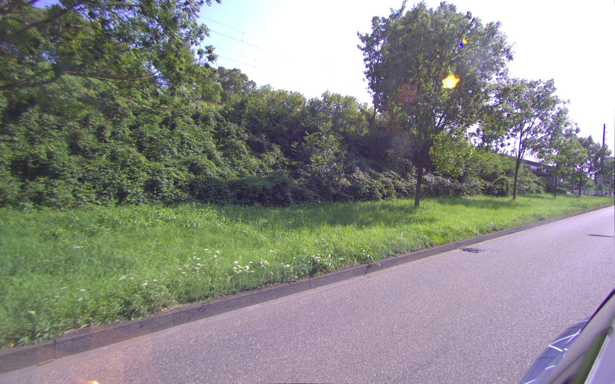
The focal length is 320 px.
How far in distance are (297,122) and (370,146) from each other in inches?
283

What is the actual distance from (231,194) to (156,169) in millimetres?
2542

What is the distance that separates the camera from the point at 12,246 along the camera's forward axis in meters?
5.13

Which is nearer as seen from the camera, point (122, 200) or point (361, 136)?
point (122, 200)

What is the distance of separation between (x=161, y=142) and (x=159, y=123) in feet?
5.50

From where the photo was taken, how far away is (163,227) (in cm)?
709

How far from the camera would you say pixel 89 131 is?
38.4 feet

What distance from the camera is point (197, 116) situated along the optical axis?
51.8 ft

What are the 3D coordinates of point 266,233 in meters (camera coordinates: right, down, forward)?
(-0.83, 0.98, 7.13)

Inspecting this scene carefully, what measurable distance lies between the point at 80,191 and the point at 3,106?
17.5ft

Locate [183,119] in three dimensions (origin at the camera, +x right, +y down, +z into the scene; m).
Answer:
(-5.62, -3.09, 14.88)

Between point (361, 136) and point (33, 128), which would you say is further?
point (361, 136)

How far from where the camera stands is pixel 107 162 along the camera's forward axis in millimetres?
9992

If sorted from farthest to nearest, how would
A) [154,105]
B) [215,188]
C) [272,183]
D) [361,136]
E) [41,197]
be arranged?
1. [361,136]
2. [272,183]
3. [215,188]
4. [41,197]
5. [154,105]

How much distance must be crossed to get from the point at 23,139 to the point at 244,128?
9.73 metres

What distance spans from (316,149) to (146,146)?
809 centimetres

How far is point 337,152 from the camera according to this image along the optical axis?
18.5m

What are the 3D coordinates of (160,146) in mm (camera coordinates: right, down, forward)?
(-5526, -1576, 12267)

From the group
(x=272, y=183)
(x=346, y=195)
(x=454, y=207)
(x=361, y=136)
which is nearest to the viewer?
(x=272, y=183)

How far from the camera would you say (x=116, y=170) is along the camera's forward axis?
32.1 ft

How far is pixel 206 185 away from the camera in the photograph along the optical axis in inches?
425

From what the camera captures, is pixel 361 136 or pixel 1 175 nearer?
pixel 1 175

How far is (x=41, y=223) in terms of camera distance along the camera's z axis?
22.0 feet
